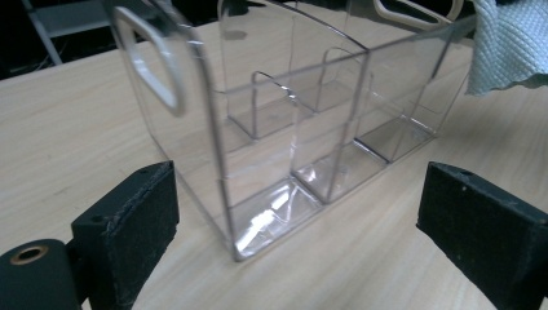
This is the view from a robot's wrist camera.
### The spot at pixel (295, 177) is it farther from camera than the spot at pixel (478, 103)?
nope

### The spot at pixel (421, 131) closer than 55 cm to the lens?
yep

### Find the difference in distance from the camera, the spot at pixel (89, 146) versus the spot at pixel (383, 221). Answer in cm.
6.0 cm

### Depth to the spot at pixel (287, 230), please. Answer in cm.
20.3 cm

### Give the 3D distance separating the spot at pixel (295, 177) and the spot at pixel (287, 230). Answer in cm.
5.3 cm

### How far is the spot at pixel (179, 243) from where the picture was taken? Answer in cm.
19.4 cm

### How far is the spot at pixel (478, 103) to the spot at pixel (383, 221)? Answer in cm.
22.9 cm

